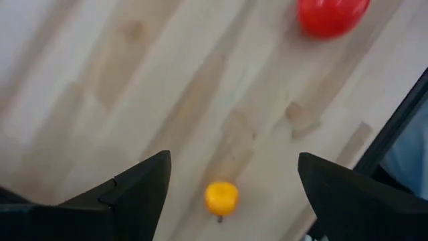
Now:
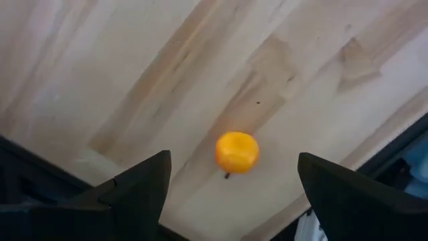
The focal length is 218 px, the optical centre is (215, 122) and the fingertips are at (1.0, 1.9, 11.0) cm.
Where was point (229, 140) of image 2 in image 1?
[213, 189]
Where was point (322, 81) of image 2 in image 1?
[277, 134]
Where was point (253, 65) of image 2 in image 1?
[224, 130]
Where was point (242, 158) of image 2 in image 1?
[224, 201]
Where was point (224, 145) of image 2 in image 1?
[209, 193]
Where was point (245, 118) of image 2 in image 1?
[224, 170]
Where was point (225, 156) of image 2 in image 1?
[211, 202]
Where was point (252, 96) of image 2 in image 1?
[228, 152]
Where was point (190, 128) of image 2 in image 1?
[184, 184]
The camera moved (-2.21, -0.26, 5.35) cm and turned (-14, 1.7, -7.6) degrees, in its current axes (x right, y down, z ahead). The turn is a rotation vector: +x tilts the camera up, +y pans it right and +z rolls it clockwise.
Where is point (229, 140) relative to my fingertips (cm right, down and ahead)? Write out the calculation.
In image 1: (213, 189)
Lens distortion: small
With the camera's turn undone = (213, 189) rotated by (14, -1.7, 7.6) degrees = (202, 133)
Disparity in x = 202 - 229 = -27 px
Pixels from centre = 202 - 215 = -13 px
Depth = (focal length · move right - pixels from centre · move ahead) / disparity = (218 · (-2.21) - (-13) · 5.35) / (-27) = (-481.78 - (-69.55)) / (-27) = -412.23 / (-27) = 15.3 cm
Right of the camera = (x - centre x) · depth / focal length = (229 - 215) · 15.3 / 218 = 1.0 cm
Down from the camera = (y - centre y) · depth / focal length = (140 - 122) · 15.3 / 218 = 1.3 cm
From the fingertips = (right, down, depth) - fingertips = (1.0, 1.3, 15.3) - (1.0, 1.9, 11.0) = (0.0, -0.6, 4.3) cm
Is that point where the fingertips would close? no
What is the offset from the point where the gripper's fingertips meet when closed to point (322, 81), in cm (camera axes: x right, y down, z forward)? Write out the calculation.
In image 1: (277, 134)
Lens distortion: small
With the camera's turn undone = (277, 134) rotated by (14, -1.7, 7.6) degrees = (272, 88)
Disparity in x = 272 - 322 = -50 px
Pixels from centre = 272 - 215 = 57 px
Depth = (focal length · move right - pixels from centre · move ahead) / disparity = (218 · (-2.21) - 57 · 5.35) / (-50) = (-481.78 - 304.95) / (-50) = -786.73 / (-50) = 15.7 cm
Right of the camera = (x - centre x) · depth / focal length = (322 - 215) · 15.7 / 218 = 7.7 cm
Down from the camera = (y - centre y) · depth / focal length = (81 - 122) · 15.7 / 218 = -3.0 cm
From the fingertips = (right, down, depth) - fingertips = (7.7, -3.0, 15.7) - (1.0, 1.9, 11.0) = (6.7, -4.9, 4.7) cm
Is that point where the fingertips would close? no
